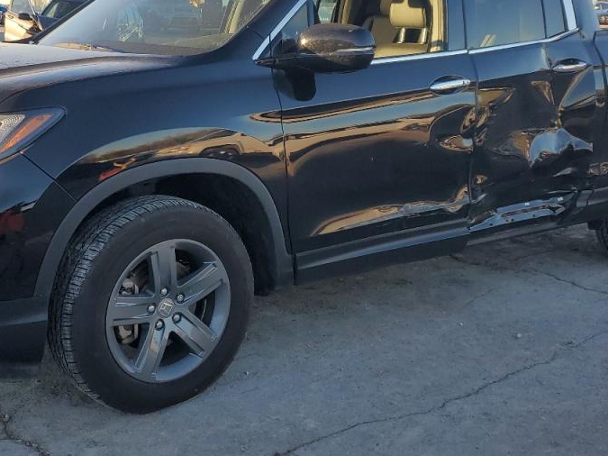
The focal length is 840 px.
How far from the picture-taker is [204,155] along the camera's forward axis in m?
3.22

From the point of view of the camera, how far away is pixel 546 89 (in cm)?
442

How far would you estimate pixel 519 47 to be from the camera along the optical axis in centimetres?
434

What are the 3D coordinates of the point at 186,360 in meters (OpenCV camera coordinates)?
(-0.47, 0.53, 3.35)

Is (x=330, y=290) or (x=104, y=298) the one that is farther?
(x=330, y=290)

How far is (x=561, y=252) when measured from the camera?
5701mm

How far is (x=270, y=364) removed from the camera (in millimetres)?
3804

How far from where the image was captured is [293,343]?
4.04 m

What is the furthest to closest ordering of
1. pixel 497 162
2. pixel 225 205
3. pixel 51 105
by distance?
pixel 497 162 > pixel 225 205 > pixel 51 105

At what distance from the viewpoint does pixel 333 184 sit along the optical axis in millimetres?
3610

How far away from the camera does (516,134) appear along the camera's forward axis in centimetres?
429

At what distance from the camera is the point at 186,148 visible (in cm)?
318

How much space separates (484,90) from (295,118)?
44.4 inches

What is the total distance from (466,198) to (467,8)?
0.95 metres

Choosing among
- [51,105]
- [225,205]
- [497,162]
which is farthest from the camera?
[497,162]

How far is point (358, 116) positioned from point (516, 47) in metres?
1.19

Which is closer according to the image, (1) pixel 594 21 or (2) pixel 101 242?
(2) pixel 101 242

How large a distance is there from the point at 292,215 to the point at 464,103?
109 cm

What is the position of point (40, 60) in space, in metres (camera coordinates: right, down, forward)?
(-1.09, -0.69, 3.40)

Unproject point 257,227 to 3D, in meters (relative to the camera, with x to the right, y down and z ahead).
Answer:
(-0.20, 0.00, 3.52)

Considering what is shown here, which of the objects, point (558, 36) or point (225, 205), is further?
point (558, 36)

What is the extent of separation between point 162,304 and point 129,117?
28.5 inches

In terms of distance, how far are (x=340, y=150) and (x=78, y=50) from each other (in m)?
1.29
